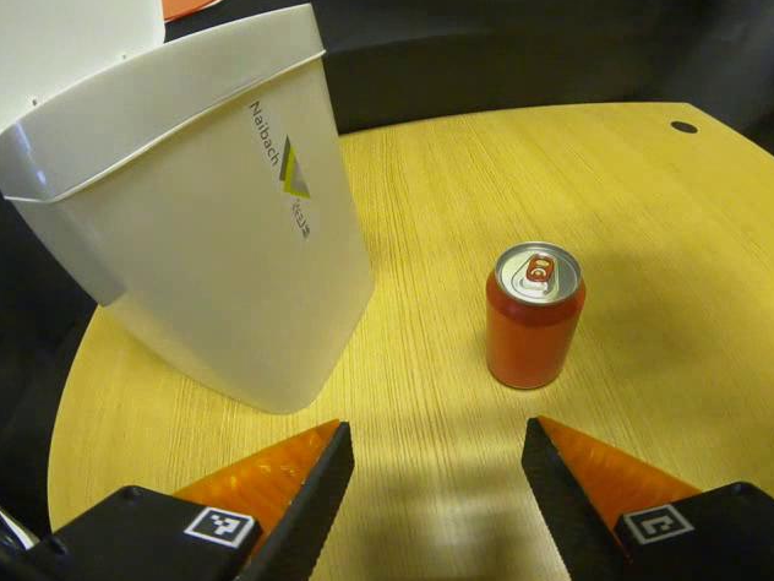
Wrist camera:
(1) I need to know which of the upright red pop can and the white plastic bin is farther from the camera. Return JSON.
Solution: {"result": "upright red pop can"}
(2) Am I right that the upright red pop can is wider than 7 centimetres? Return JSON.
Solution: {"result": false}
